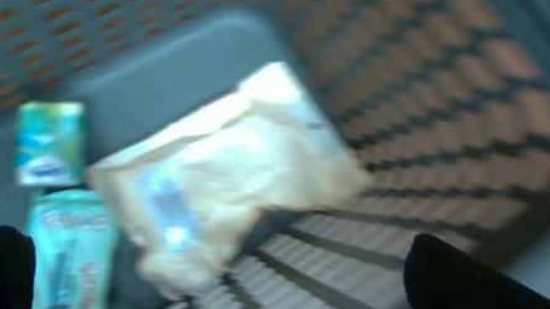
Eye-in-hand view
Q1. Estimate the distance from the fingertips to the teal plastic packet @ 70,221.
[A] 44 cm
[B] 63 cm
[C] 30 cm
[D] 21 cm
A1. [C]

